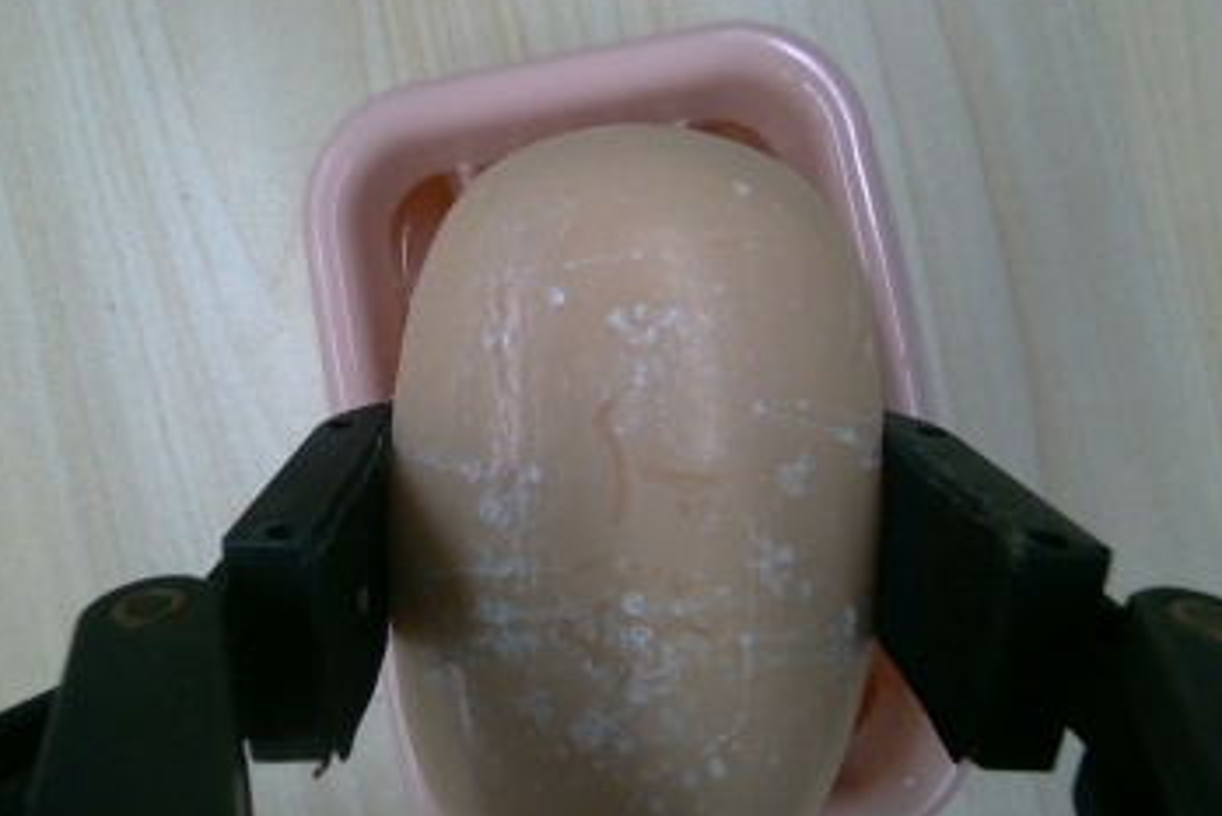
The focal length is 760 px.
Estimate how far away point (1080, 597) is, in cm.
6.5
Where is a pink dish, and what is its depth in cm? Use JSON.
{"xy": [737, 82], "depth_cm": 11.1}
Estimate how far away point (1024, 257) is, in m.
0.141
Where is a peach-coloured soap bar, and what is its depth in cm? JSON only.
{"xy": [635, 485], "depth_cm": 7.2}
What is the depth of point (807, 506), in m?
0.077
